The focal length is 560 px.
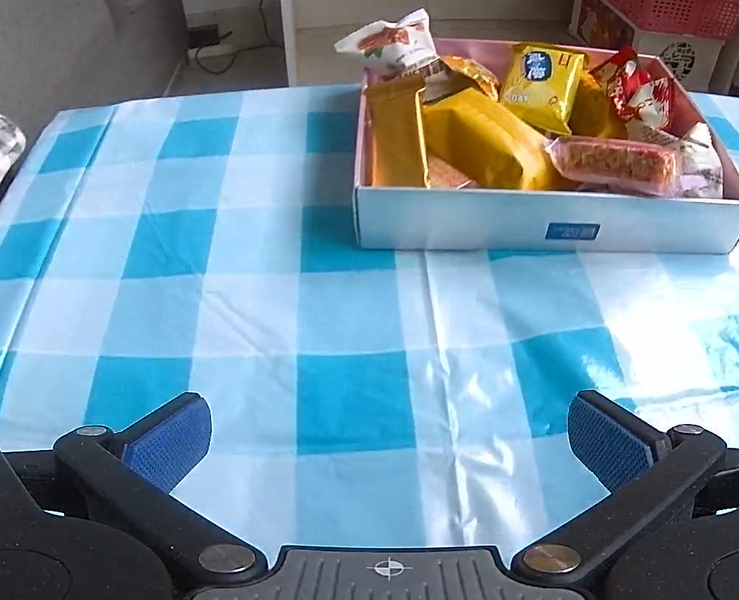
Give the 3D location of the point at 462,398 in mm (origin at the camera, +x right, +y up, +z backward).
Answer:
(45, -48, -263)

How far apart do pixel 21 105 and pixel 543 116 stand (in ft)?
1.576

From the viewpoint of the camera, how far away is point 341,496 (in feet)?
0.771

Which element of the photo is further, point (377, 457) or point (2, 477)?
point (377, 457)

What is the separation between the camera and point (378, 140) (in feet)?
1.087

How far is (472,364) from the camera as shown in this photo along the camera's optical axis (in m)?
0.274

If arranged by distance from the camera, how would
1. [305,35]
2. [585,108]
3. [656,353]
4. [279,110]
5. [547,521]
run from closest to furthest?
[547,521] → [656,353] → [585,108] → [279,110] → [305,35]

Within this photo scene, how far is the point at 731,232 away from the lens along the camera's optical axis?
0.297 m

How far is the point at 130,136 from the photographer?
40.2cm

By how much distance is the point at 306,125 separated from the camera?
408mm

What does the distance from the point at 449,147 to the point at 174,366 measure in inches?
8.33

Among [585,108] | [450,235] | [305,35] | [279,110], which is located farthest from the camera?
[305,35]

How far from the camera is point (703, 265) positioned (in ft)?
1.009

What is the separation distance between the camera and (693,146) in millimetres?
290

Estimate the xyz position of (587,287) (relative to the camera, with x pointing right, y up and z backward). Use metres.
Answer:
(0.124, 0.006, -0.299)

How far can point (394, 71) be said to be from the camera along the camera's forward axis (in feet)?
1.189

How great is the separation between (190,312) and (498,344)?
0.548 ft

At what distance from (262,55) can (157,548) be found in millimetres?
1231

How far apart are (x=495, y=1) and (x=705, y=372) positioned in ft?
4.084

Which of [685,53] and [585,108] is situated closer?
[585,108]

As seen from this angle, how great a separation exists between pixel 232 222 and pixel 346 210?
7.3 centimetres

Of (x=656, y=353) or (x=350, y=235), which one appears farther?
(x=350, y=235)

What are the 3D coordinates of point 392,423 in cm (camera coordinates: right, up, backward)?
(1.0, -5.8, -25.6)
